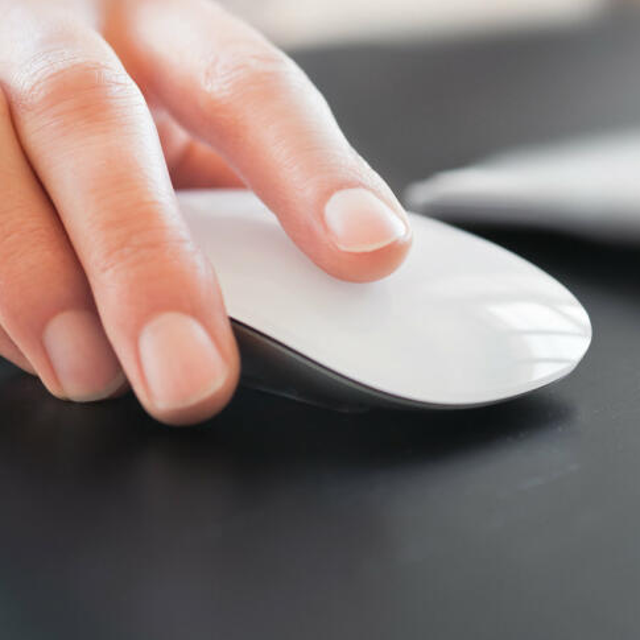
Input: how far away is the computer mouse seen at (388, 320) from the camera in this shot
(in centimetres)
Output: 33
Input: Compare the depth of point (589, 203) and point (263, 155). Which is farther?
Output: point (589, 203)
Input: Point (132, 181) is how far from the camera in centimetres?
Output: 33
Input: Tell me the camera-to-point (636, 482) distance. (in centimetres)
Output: 31
